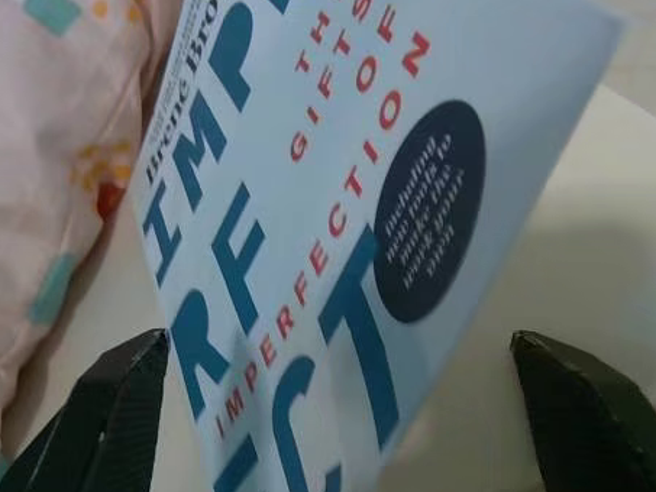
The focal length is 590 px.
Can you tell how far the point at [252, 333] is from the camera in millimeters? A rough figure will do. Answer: 137 millimetres
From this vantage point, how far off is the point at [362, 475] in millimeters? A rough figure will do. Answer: 93 millimetres
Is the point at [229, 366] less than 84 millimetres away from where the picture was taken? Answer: No
